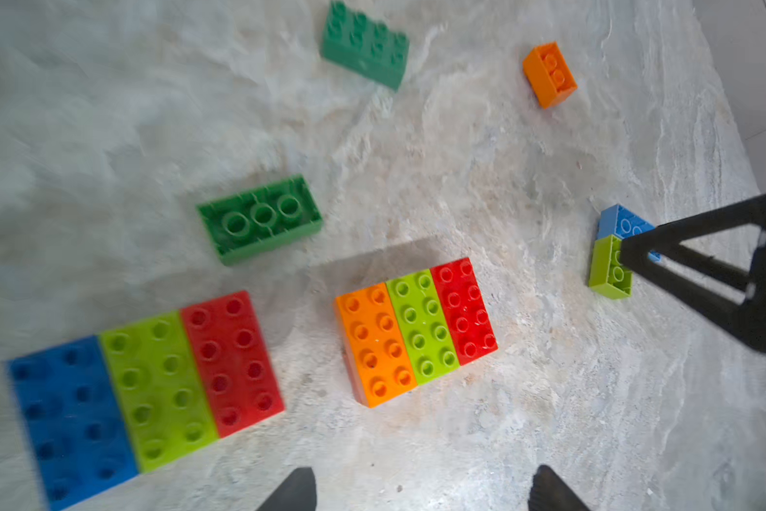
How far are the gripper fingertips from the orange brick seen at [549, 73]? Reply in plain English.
Estimated at 0.352 meters.

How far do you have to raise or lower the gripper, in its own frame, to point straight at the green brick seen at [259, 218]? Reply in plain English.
Offset is 0.034 meters up.

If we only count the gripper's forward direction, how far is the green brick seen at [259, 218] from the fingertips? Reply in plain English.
Around 0.137 meters to go.

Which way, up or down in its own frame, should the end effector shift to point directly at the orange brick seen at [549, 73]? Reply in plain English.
Go up.

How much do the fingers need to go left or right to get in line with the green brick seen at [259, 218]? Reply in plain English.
0.101 meters to the left or so.

